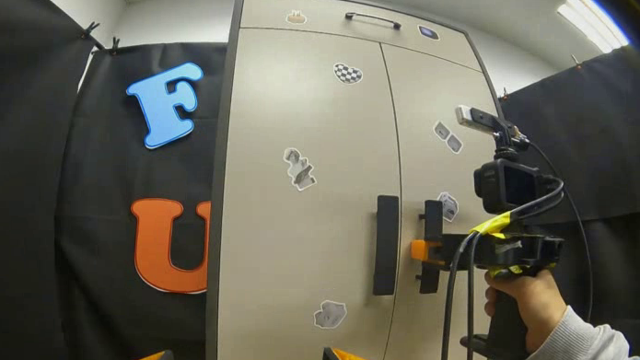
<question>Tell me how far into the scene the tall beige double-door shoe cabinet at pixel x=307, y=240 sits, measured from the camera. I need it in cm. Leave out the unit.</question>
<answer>37.2</answer>
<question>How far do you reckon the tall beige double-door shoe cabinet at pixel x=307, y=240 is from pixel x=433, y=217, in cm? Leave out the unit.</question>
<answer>17.1</answer>
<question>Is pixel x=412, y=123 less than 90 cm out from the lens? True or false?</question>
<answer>True</answer>
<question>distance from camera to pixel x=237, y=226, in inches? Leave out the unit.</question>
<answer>14.0</answer>
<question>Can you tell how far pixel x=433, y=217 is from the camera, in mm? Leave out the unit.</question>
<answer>366</answer>
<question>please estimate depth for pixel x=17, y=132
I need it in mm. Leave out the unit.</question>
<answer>421</answer>
